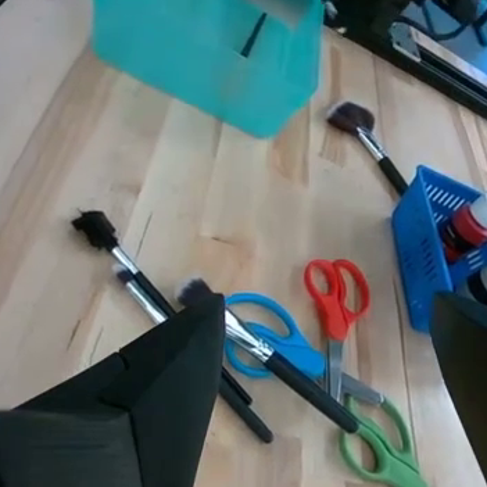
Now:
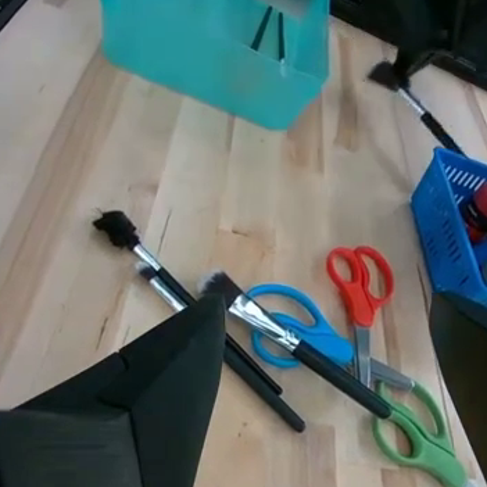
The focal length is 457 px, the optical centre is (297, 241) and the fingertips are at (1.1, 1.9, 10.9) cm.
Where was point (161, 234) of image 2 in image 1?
[140, 238]
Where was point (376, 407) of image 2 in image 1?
[344, 421]
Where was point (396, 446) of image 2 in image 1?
[361, 460]
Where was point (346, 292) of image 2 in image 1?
[322, 304]
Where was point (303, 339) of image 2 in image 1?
[276, 350]
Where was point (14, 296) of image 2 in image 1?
out of view
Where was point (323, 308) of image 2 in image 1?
[298, 320]
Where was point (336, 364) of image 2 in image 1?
[307, 376]
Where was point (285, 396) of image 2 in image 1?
[254, 406]
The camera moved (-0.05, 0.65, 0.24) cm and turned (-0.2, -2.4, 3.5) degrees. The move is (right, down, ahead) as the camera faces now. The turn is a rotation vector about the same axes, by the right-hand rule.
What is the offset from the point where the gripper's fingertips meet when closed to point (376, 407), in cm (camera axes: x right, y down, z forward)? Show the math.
Same point in image 1: (344, 421)
Lens distortion: small
Without the rotation = (344, 421) rotated by (0.2, 2.4, -3.5) degrees = (374, 416)
Disparity in y = 416 - 407 = 9 px, too small to triangulate
Depth by eye: about 26.4 cm
Right of the camera = (x - centre x) * depth / focal length = (376 - 297) * 26.4 / 457 = 4.6 cm
Down from the camera = (y - centre y) * depth / focal length = (407 - 241) * 26.4 / 457 = 9.6 cm
Offset = (right, down, depth) - fingertips = (4.6, 9.6, 26.4) - (1.1, 1.9, 10.9) = (3.5, 7.7, 15.5) cm
Between the fingers? no
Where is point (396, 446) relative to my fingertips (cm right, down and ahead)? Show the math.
Same point in image 1: (361, 460)
Lens distortion: small
Without the rotation = (361, 460) rotated by (0.2, 2.4, -3.5) degrees = (394, 455)
Disparity in y = 455 - 446 = 9 px, too small to triangulate
Depth by eye: about 28.1 cm
Right of the camera = (x - centre x) * depth / focal length = (396 - 297) * 28.1 / 457 = 6.1 cm
Down from the camera = (y - centre y) * depth / focal length = (446 - 241) * 28.1 / 457 = 12.6 cm
Offset = (right, down, depth) - fingertips = (6.1, 12.6, 28.1) - (1.1, 1.9, 10.9) = (5.0, 10.7, 17.2) cm
Between the fingers? no
